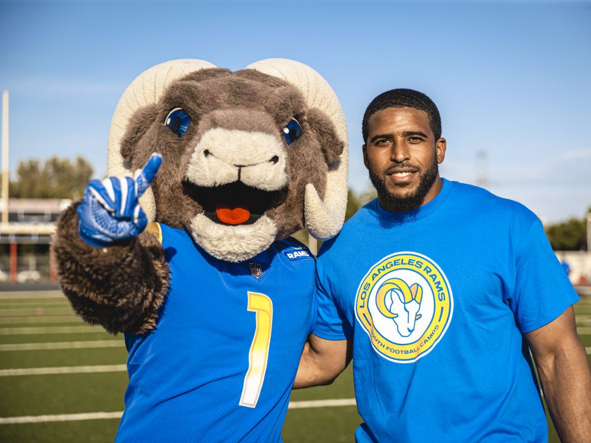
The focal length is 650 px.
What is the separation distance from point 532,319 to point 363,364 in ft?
2.03

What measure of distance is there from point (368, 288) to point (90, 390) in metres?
6.05

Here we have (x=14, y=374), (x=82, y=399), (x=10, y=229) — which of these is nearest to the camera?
(x=82, y=399)

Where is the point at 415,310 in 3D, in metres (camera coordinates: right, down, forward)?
(0.41, 0.31, 2.23)

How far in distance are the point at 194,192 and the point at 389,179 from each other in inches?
28.3

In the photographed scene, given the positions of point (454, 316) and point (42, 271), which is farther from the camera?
point (42, 271)

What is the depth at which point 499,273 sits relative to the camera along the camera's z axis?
219cm

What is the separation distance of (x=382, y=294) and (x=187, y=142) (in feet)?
2.80

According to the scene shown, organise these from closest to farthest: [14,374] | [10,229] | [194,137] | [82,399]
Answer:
1. [194,137]
2. [82,399]
3. [14,374]
4. [10,229]

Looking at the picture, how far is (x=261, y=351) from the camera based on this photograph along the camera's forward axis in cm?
219

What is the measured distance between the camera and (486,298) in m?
2.20

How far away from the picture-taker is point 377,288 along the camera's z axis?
2310 millimetres

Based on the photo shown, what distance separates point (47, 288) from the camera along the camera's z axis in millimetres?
29675

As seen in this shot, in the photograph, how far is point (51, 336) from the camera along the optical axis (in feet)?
40.3

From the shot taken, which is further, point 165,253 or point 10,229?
point 10,229

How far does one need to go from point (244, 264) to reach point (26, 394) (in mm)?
6202

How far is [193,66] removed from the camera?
7.73 ft

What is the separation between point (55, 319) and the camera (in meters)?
15.4

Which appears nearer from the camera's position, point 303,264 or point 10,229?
point 303,264

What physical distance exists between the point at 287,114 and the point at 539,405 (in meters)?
1.36

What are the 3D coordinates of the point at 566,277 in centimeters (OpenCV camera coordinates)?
(91, 19, 215)

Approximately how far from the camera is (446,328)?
86.5 inches

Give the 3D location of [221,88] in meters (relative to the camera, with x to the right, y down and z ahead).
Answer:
(-0.25, -0.45, 2.20)
